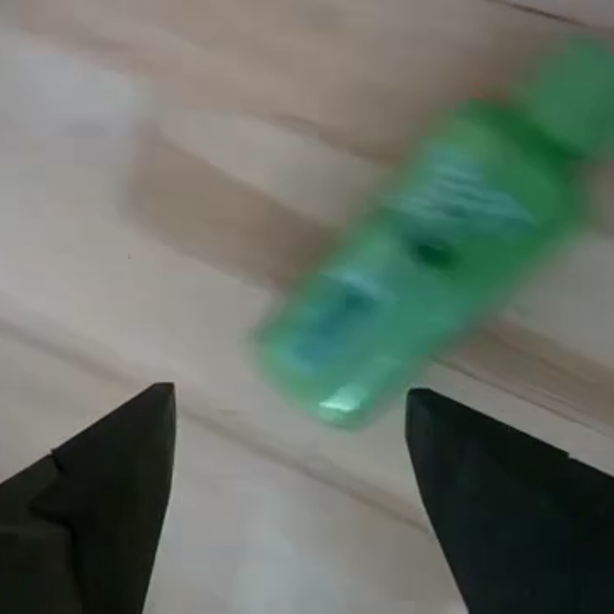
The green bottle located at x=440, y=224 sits 1.9 inches from the gripper's fingertips.
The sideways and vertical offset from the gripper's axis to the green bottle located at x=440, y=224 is 1.2 inches to the right and 1.4 inches up.
